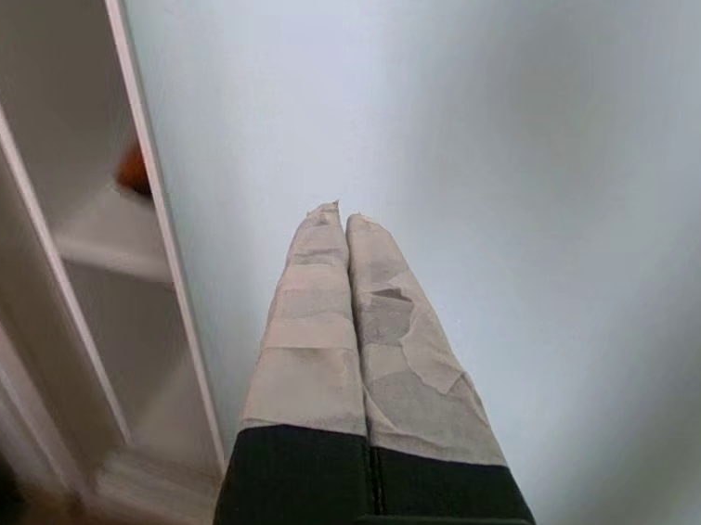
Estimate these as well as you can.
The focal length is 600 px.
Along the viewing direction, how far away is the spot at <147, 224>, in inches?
29.4 in.
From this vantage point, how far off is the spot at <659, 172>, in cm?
38.2 cm.
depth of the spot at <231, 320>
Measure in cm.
59.5 cm.
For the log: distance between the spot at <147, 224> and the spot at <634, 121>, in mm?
571 mm.
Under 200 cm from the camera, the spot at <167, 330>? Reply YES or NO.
YES.
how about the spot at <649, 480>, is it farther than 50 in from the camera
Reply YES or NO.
NO.
